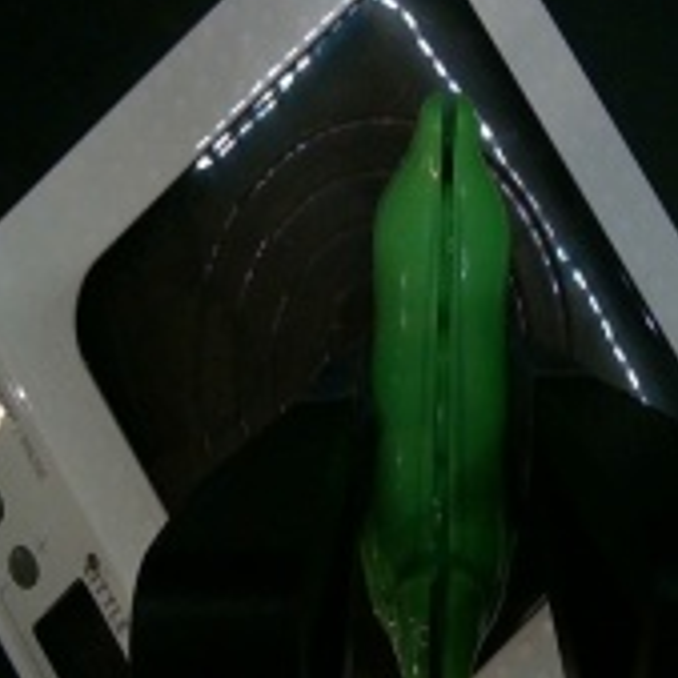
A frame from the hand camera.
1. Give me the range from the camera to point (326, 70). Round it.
16 centimetres
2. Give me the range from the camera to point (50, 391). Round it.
16 centimetres
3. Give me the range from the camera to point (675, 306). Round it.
15 centimetres
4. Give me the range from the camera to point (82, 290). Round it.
17 centimetres
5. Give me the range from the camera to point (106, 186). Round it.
16 centimetres
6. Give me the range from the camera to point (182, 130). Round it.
16 centimetres
